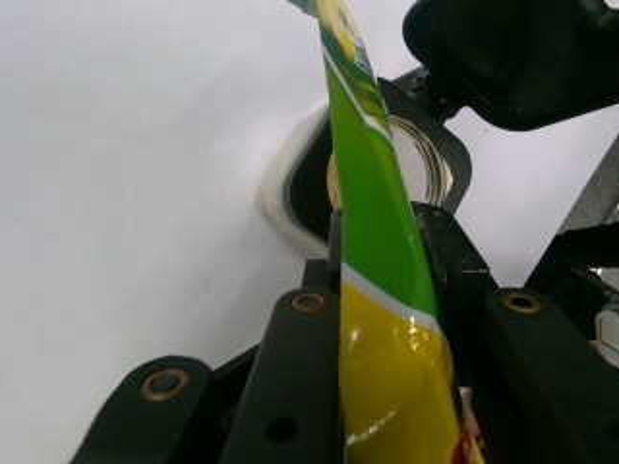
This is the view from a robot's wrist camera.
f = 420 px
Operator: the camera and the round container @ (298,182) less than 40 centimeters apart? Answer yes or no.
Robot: Yes.
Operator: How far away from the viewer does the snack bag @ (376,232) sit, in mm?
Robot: 77
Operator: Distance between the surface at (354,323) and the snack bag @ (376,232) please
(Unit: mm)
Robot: 18
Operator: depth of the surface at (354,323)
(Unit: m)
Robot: 0.068
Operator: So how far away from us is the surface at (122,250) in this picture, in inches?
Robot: 9.0
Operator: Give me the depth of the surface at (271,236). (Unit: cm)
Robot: 25.1
